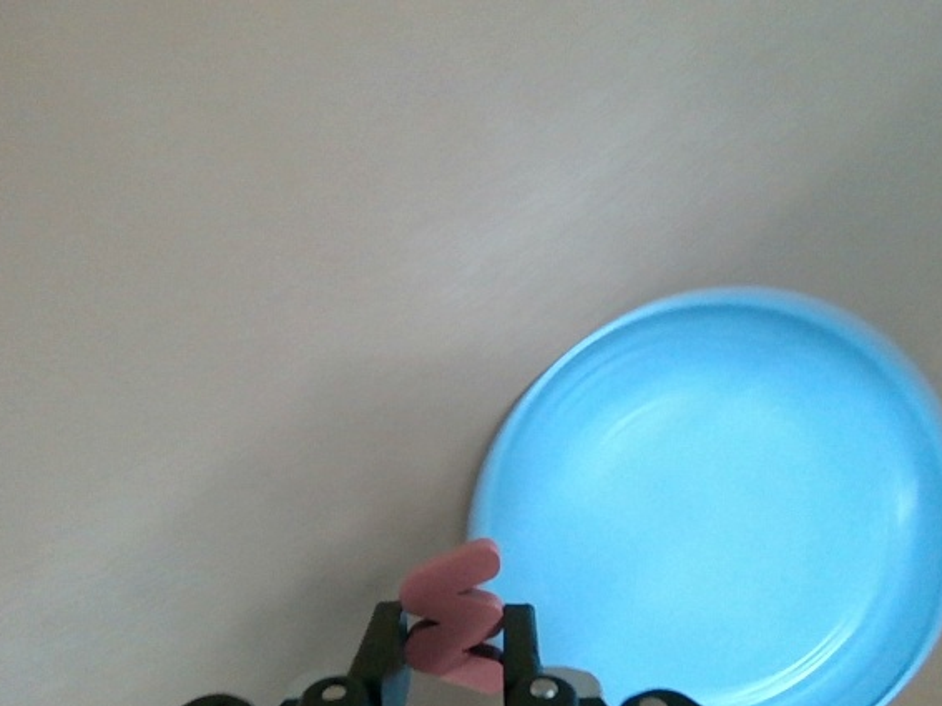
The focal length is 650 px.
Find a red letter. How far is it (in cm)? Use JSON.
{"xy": [454, 612], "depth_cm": 14.9}
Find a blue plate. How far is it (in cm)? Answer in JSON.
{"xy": [761, 480], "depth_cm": 27.5}
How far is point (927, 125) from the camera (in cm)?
27.2
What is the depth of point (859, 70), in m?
0.269
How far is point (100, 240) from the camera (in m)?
0.264
